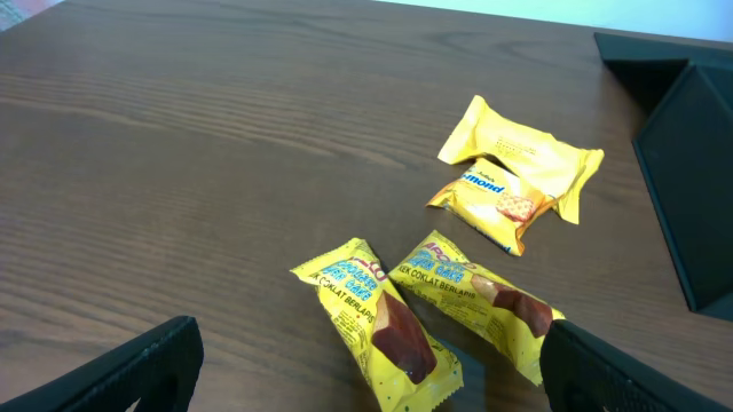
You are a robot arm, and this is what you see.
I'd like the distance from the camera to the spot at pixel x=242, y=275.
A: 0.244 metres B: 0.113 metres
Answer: A
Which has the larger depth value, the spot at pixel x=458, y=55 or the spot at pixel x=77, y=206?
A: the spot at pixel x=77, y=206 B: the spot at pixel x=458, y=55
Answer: B
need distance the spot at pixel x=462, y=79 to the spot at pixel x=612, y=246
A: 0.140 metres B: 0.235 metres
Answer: B
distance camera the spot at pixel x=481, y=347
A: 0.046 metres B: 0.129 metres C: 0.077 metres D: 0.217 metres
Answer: D
